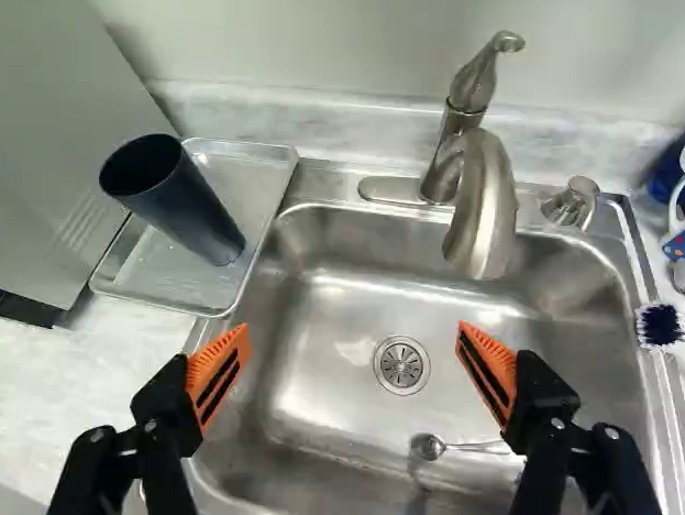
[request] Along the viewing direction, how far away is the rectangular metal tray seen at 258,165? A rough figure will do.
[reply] 20in.
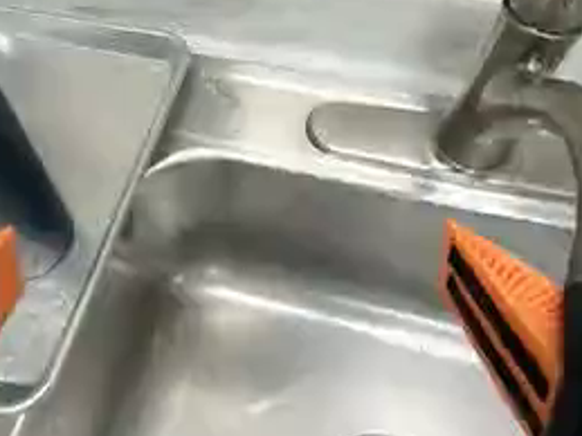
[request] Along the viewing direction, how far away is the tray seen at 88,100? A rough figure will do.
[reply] 18in.
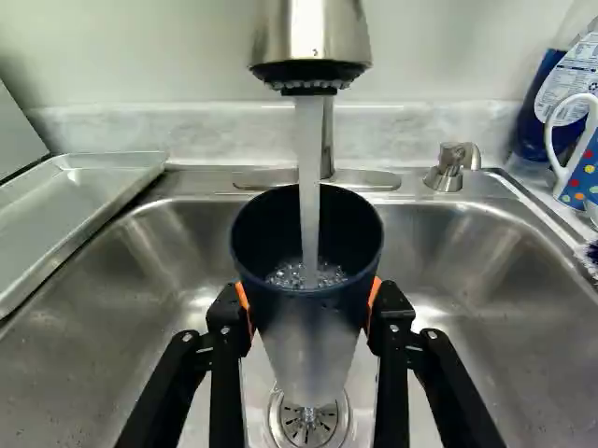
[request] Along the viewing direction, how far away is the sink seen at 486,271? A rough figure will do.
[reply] 12in.
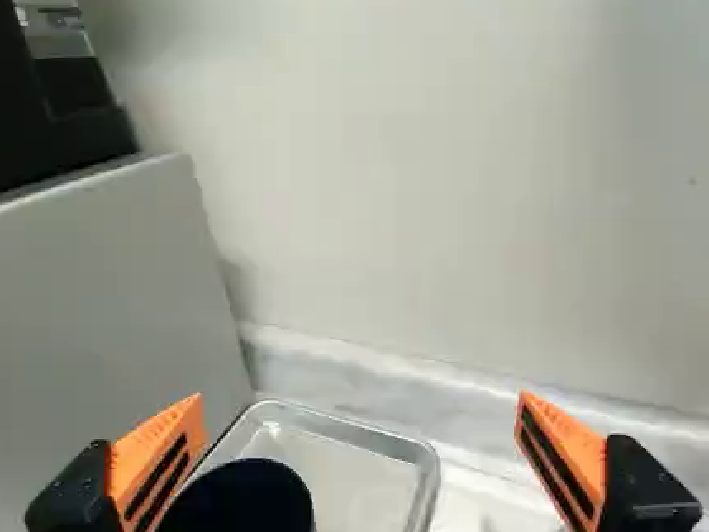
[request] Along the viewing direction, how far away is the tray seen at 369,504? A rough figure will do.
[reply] 14in.
